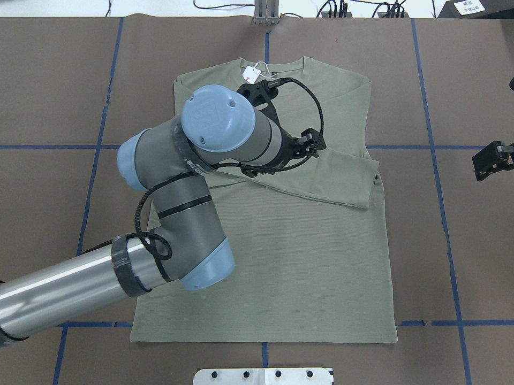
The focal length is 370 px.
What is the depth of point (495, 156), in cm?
54.6
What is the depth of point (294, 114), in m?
0.927
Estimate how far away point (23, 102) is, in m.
0.934
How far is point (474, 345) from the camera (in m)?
0.745
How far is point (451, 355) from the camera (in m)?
0.739
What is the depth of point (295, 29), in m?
1.027
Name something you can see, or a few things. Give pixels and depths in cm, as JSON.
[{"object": "aluminium frame post", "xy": [266, 12], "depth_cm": 99.1}]
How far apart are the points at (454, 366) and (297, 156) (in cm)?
51.6
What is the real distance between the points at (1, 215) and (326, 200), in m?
0.723
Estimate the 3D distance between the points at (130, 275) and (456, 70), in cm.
93.7
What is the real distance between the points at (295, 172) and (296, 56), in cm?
34.1
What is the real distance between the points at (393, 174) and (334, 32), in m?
0.438
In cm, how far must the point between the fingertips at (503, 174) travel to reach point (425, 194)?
22.7
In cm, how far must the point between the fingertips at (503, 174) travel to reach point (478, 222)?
22.9
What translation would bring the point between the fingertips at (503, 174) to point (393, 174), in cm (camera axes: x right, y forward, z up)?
-11.1, 24.1, 1.0
